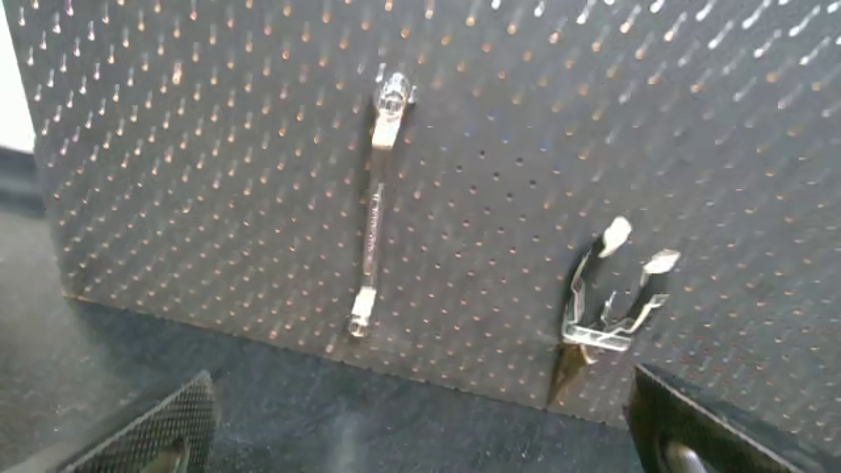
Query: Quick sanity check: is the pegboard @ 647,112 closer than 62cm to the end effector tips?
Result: yes
